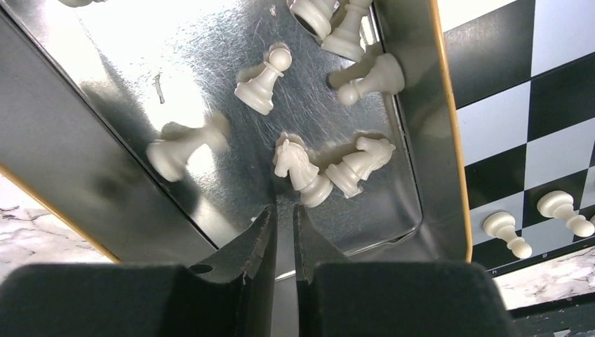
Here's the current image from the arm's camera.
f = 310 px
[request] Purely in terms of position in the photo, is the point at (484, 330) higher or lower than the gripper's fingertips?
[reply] lower
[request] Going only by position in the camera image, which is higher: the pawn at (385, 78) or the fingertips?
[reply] the pawn at (385, 78)
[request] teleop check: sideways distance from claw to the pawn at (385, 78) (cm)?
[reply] 4.0cm right
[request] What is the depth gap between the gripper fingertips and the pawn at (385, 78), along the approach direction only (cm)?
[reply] 2.1cm
